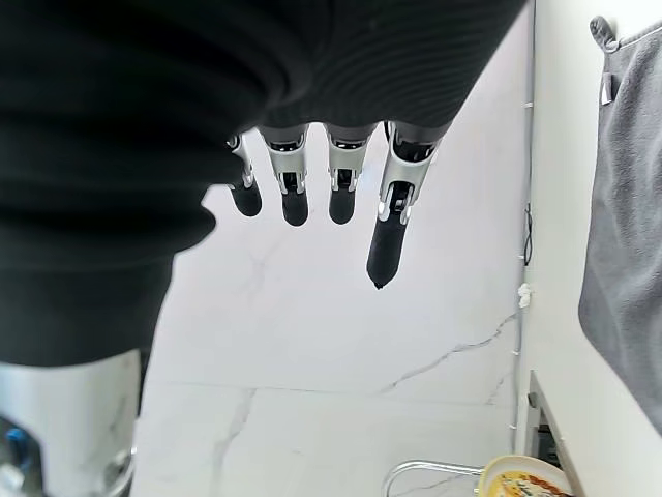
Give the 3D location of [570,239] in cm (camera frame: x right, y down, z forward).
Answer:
(35.7, -3.8, 45.2)

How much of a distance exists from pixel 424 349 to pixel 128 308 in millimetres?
808

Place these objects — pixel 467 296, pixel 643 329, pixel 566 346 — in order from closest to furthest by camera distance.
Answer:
pixel 643 329 → pixel 566 346 → pixel 467 296

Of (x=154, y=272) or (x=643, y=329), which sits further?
(x=643, y=329)

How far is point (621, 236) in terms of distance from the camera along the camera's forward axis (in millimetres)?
318

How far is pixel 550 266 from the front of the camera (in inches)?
21.14

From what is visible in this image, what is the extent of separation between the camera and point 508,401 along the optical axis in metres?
0.770

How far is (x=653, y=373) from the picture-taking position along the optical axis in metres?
0.270

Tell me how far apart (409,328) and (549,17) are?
620 millimetres

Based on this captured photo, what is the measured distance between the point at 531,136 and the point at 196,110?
2.222 ft

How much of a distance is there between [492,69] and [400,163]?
0.578 meters

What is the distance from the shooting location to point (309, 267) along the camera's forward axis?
2.582 feet

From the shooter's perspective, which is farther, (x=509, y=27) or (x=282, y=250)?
(x=282, y=250)

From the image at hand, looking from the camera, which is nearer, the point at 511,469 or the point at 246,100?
the point at 246,100

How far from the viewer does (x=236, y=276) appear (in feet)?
2.813

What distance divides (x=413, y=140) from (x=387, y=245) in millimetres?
60

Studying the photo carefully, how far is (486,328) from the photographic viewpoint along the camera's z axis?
72.4cm

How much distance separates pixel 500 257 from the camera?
66.0 centimetres

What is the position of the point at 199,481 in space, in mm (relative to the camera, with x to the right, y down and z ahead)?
(-381, 715, 1096)

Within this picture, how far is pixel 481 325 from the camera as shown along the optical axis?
725mm

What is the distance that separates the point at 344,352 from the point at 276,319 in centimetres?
20.0

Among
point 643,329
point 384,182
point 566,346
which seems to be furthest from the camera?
point 566,346

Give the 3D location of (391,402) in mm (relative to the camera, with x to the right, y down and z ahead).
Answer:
(207, 358, 867)
